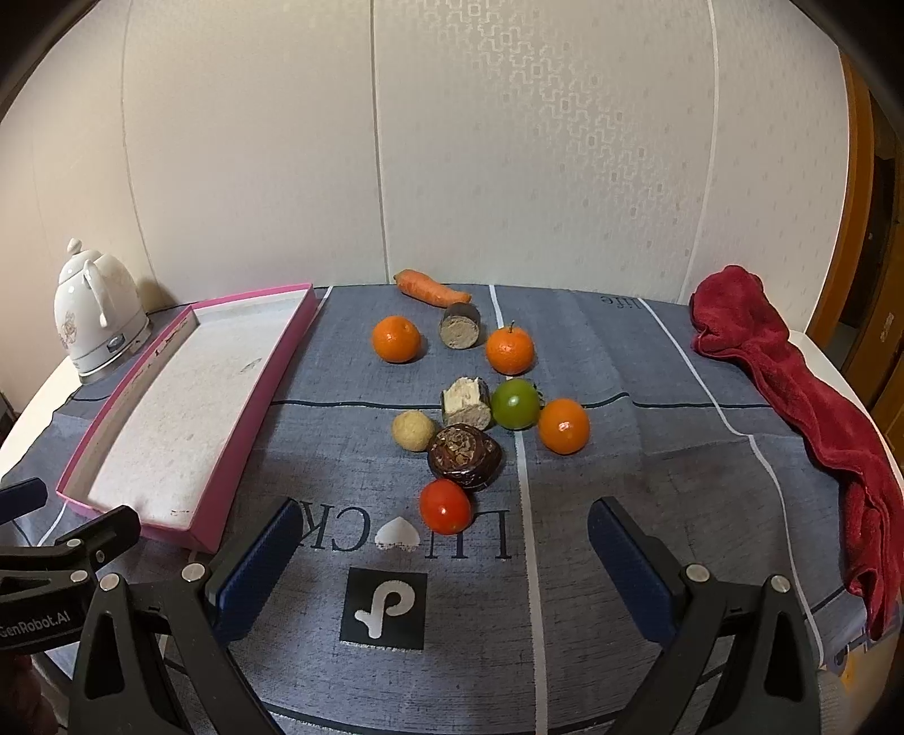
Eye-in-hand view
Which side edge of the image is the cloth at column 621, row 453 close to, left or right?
right
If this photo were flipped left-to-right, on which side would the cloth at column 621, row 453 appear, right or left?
left
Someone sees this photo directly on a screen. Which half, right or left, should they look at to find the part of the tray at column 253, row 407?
left
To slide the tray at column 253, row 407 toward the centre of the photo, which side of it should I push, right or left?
left
